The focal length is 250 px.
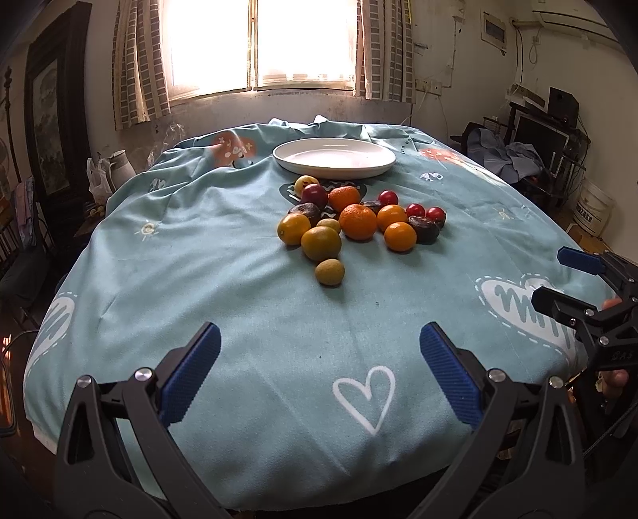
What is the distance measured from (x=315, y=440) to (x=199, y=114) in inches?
56.45

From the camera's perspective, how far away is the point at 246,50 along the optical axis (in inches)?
34.89

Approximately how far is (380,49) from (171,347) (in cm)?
130.1

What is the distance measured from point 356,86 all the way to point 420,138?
0.60 meters

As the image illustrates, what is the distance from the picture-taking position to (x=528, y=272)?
23.6 cm

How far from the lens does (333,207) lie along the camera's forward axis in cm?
33.9

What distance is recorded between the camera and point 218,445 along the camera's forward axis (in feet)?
0.36

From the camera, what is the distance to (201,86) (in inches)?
38.05

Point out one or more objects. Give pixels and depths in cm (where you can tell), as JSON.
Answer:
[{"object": "bright window", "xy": [262, 40]}, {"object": "white plate", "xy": [333, 158], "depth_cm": 52.3}, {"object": "white jug", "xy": [119, 170], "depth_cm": 74.1}, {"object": "yellow-green citrus", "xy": [321, 243], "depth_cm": 24.9}, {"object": "small green fruit", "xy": [329, 272], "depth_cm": 23.0}, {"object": "teal cloth", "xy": [239, 303], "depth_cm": 21.6}]

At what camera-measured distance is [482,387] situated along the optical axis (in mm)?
58

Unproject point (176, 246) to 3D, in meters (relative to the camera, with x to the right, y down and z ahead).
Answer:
(-0.185, -0.009, 0.279)

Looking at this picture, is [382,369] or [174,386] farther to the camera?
[382,369]

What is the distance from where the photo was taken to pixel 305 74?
1.04m

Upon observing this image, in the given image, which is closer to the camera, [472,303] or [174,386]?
[174,386]

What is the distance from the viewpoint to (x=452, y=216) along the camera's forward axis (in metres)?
0.33

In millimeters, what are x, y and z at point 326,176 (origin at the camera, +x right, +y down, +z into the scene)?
(13, -131, 405)

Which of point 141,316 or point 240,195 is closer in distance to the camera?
point 141,316

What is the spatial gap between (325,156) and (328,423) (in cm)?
52.1
